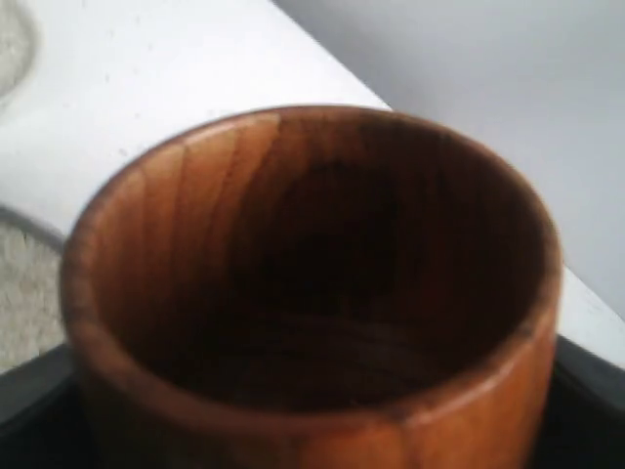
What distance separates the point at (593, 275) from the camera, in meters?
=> 0.487
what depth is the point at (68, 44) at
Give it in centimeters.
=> 36.0
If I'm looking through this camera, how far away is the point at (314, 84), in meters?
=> 0.458
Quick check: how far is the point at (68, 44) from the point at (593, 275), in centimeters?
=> 51.5
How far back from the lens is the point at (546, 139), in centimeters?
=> 42.8
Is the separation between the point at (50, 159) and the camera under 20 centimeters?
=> No
